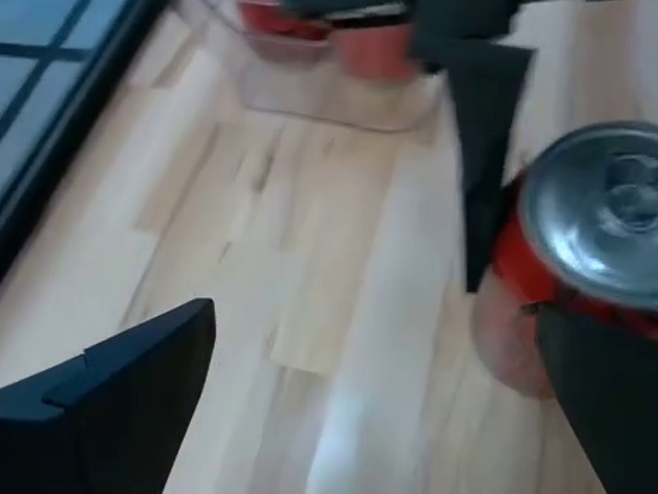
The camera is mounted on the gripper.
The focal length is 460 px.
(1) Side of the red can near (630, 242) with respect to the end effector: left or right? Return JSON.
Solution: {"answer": "right"}
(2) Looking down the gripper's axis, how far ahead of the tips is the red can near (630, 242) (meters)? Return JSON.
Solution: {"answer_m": 0.011}
